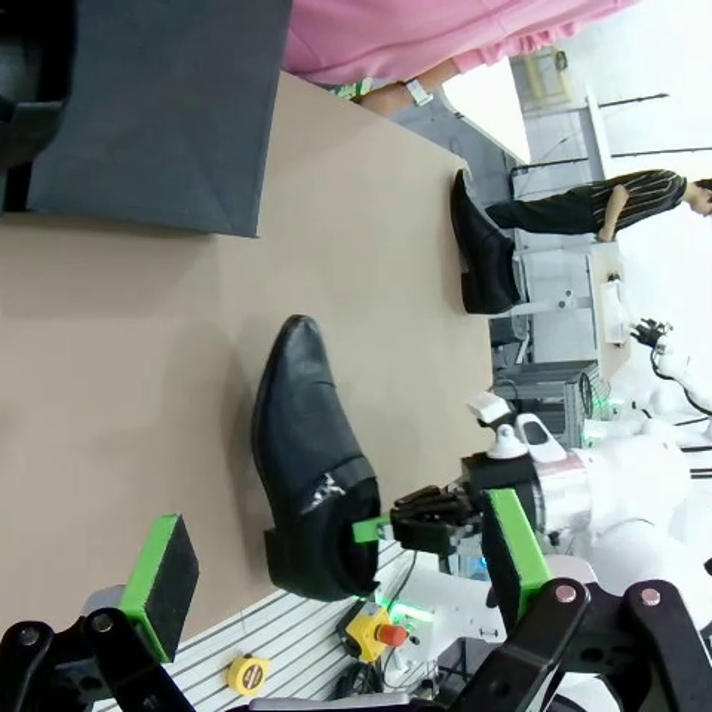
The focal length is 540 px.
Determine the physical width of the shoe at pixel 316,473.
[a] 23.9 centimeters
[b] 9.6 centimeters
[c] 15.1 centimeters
[b]
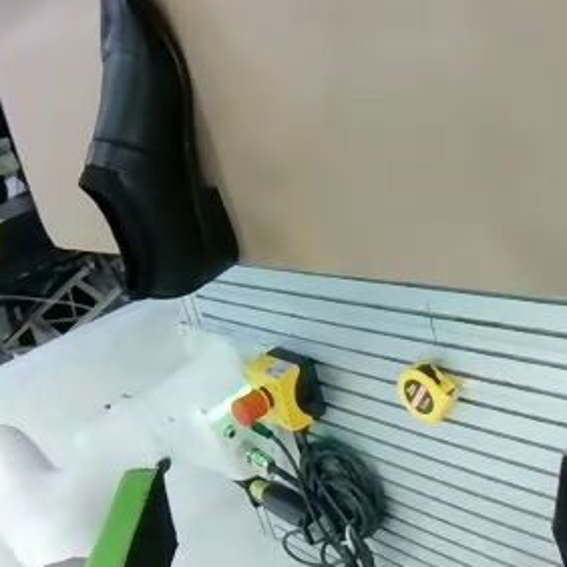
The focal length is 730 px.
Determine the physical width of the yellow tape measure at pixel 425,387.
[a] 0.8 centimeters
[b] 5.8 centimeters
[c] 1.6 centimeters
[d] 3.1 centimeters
[b]
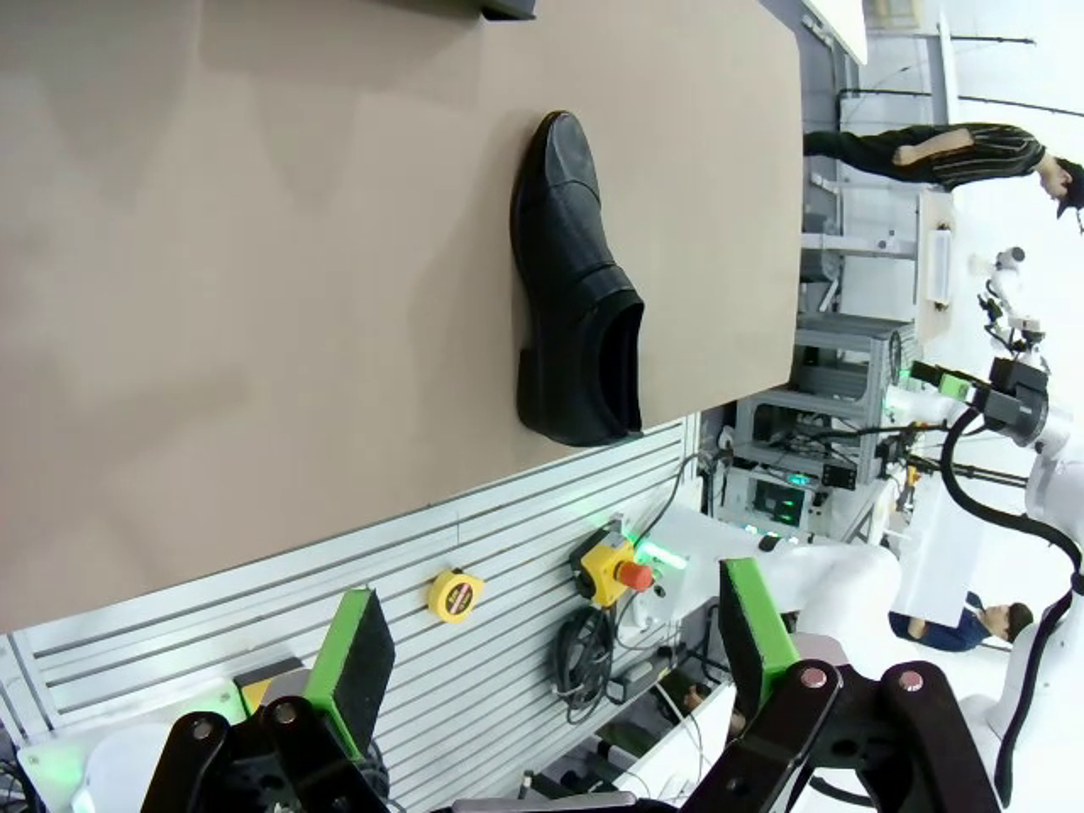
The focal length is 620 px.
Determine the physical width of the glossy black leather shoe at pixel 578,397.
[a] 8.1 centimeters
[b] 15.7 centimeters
[a]
